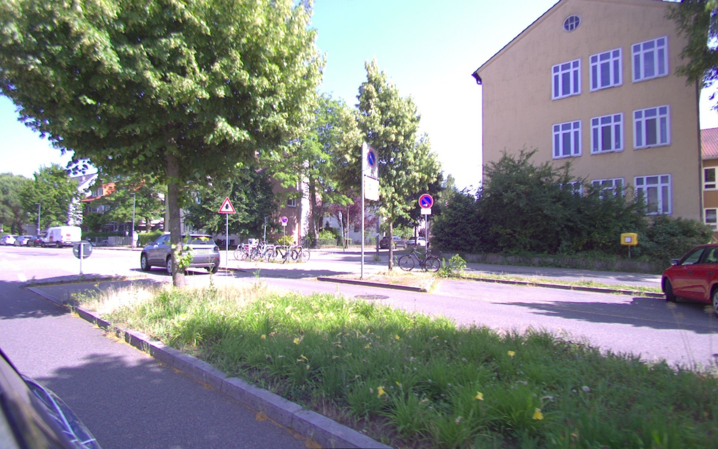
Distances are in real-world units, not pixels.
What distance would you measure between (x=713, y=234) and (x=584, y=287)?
8077 millimetres

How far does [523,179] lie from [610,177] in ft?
23.6

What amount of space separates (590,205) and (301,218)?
3299 cm

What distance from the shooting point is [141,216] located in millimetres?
45958

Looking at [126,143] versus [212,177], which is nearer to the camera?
[126,143]

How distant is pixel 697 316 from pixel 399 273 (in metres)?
9.64

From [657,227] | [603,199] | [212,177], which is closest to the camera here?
[212,177]

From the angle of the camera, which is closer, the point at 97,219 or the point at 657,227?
the point at 657,227

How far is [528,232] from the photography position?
1758 centimetres

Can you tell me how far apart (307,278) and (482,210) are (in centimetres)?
979

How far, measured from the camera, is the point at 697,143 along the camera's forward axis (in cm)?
1859

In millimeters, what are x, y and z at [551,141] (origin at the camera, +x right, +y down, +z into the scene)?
(12169, -4857, 22949)

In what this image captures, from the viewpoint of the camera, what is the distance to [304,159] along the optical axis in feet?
113

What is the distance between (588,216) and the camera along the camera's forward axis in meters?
16.2

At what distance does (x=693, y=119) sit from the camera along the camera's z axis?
1869cm

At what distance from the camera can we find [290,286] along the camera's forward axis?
39.6 feet

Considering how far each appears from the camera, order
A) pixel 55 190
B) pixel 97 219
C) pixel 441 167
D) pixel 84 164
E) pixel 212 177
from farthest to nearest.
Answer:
pixel 55 190 → pixel 97 219 → pixel 441 167 → pixel 212 177 → pixel 84 164

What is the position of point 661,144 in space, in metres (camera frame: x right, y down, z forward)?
(16.15, -3.98, 19.54)

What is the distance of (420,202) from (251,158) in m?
8.58

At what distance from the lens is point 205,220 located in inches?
1358

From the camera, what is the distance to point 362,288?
37.3 feet

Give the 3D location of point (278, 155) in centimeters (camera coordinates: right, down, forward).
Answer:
(-156, -137, 780)

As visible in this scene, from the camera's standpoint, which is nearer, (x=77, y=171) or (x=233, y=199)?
(x=77, y=171)
